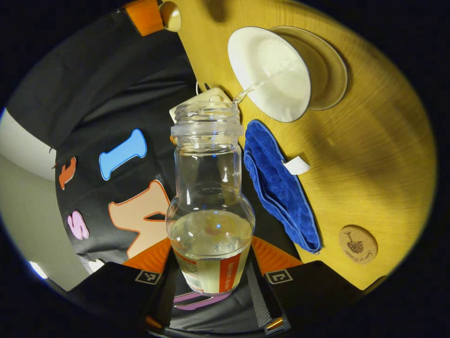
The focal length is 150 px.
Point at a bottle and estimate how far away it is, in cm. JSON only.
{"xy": [210, 217], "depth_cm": 8.6}
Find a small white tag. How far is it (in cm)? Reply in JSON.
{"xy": [297, 167], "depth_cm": 20.3}
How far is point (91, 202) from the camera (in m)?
0.481
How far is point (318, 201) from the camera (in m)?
0.197
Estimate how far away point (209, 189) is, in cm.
8.7
